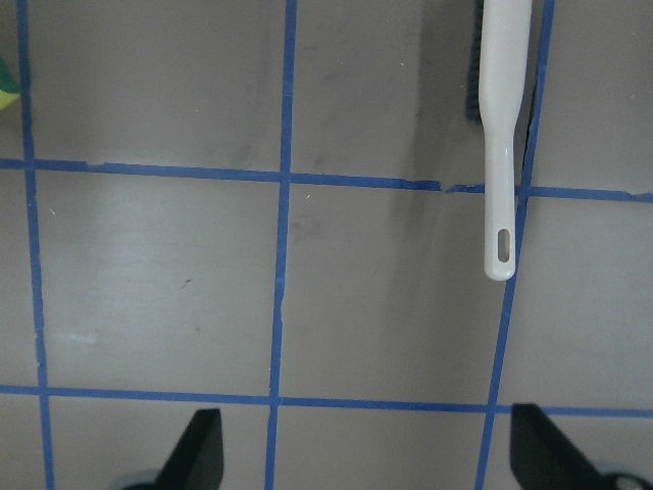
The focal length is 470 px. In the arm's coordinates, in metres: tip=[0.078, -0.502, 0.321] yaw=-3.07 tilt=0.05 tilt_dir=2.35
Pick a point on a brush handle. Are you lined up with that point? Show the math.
Brush handle: at (506, 17)
Spot straight below the gripper: (332, 258)
Gap right in the image ~ 0.142 m
Gap up in the image ~ 0.205 m
Image right, in the arm's axes = (cos(yaw), sin(yaw)) = (cos(-3.07), sin(-3.07)) = (-0.997, -0.072)
Image up, in the arm's axes = (-sin(yaw), cos(yaw)) = (0.072, -0.997)
Move = gap right * image right + gap up * image up = 0.142 * (-0.997, -0.072) + 0.205 * (0.072, -0.997) = (-0.127, -0.215) m
New position = tip + move = (0.078, -0.502) + (-0.127, -0.215) = (-0.049, -0.717) m
Length of the move = sqrt((-0.127)**2 + (-0.215)**2) = 0.250 m
Lined up (within 0.02 m)? 0.250 >= 0.02, so no
